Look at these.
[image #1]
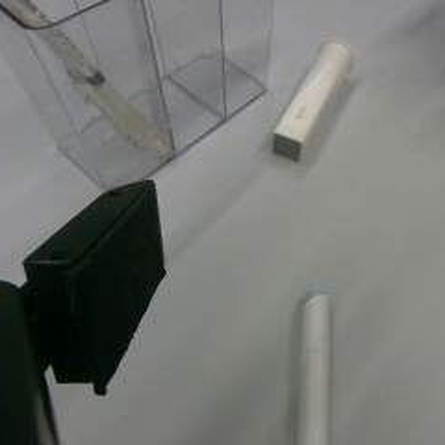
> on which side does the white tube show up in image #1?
Right
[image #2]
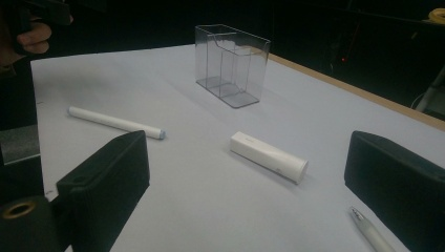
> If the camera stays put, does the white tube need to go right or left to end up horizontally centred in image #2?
Right
